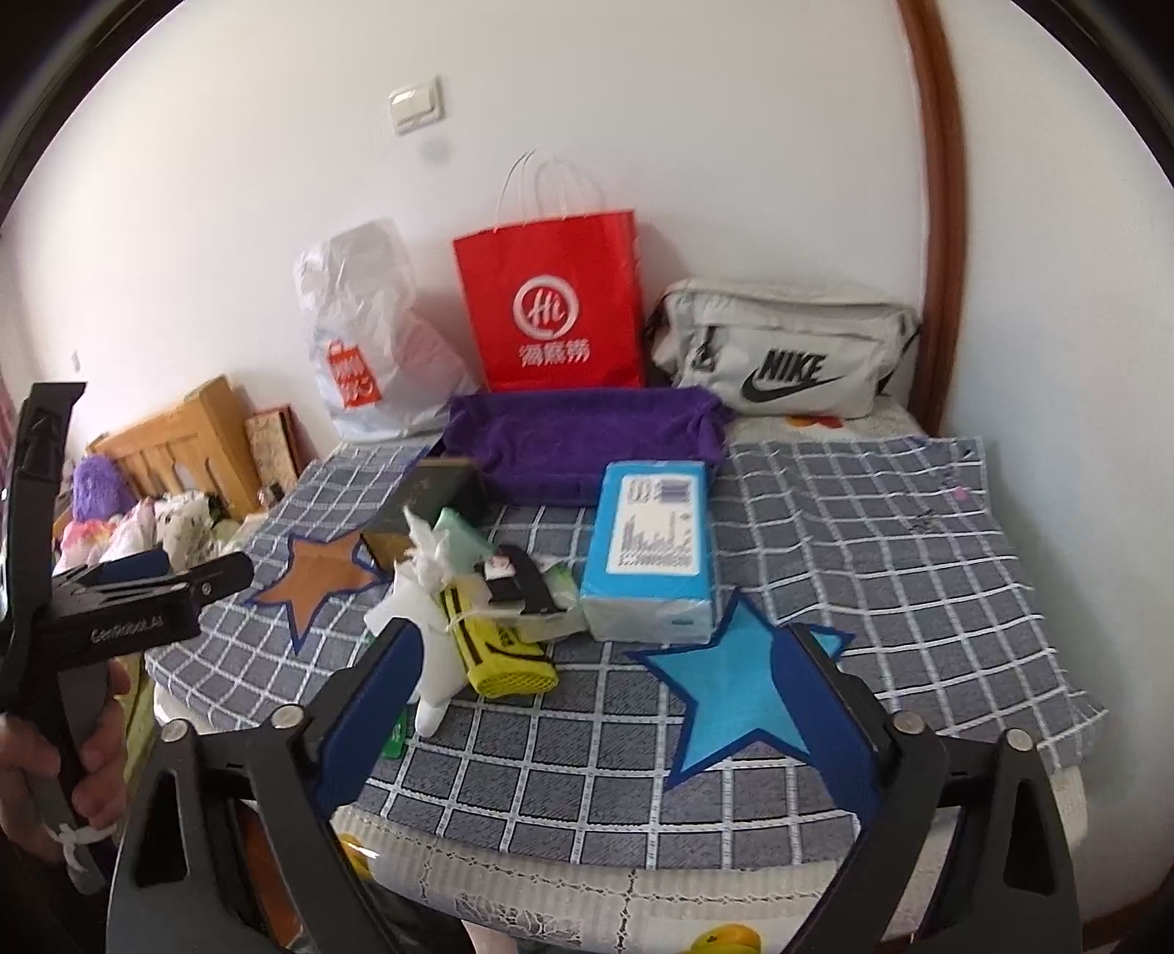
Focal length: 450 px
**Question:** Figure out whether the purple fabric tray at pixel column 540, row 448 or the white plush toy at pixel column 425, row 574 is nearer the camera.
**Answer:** the white plush toy

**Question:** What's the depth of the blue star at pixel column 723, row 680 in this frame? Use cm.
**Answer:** That's 28.8 centimeters.

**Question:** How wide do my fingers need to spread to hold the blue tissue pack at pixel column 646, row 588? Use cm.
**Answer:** Approximately 8.9 centimeters.

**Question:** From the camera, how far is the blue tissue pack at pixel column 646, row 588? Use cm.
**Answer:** 29.8 centimeters or so.

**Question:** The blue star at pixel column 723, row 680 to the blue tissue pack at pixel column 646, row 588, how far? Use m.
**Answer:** Somewhere around 0.087 meters.

